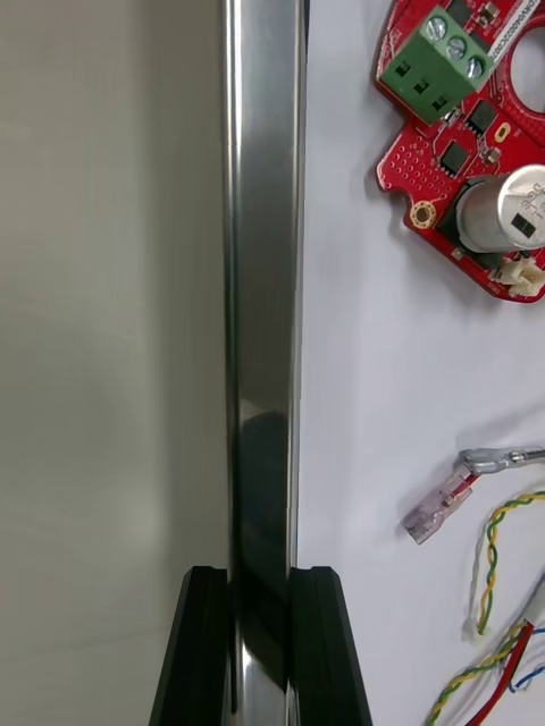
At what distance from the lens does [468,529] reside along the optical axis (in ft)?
0.599
